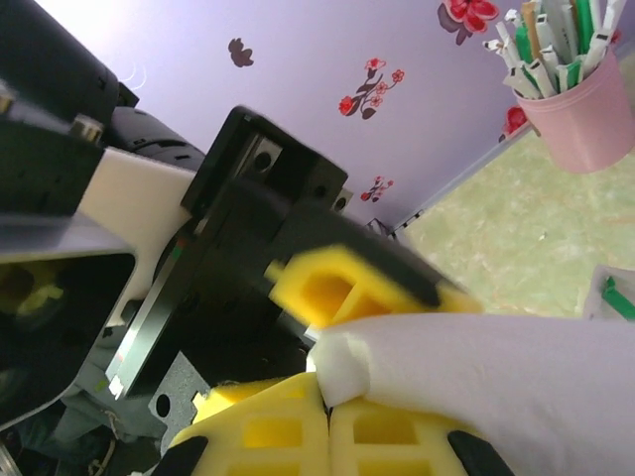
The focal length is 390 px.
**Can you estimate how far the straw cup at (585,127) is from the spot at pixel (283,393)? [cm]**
Roughly 55.6 cm.

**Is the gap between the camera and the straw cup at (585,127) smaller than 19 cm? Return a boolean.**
False

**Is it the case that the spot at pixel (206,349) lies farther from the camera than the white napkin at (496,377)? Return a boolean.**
True

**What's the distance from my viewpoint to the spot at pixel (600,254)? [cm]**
About 48.3 cm.

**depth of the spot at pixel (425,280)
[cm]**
About 8.1 cm.

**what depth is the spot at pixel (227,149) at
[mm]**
107 mm.

